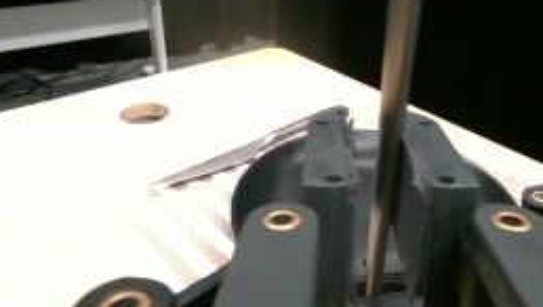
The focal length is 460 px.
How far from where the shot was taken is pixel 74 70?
2.153 metres

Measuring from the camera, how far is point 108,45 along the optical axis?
7.206 ft

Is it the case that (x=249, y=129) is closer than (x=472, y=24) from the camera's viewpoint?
Yes

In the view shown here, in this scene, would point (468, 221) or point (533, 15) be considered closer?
point (468, 221)

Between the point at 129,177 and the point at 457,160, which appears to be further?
the point at 129,177

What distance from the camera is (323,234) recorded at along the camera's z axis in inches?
3.20

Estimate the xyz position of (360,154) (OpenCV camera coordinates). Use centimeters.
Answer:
(8.0, 0.1, 39.9)

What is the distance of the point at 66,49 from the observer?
2.107 metres

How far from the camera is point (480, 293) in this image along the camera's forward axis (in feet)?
0.225

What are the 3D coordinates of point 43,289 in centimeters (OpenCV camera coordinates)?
(-13.9, 8.3, 30.5)

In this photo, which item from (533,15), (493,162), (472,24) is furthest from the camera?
(472,24)

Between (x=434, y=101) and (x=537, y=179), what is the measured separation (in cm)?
102.8

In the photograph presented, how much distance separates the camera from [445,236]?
77 mm

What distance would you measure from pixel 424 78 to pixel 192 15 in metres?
1.344

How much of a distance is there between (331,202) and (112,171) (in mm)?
360

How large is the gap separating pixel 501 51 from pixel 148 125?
102.1 cm

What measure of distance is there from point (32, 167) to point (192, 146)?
0.133 m

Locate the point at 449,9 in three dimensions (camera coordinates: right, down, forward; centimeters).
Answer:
(51.0, -41.4, 123.8)

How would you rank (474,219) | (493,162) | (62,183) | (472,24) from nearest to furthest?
(474,219) < (62,183) < (493,162) < (472,24)

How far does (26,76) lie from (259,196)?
2054 millimetres

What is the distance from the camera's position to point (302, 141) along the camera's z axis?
0.402m

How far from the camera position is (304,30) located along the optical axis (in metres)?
1.561

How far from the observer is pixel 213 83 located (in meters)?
0.566
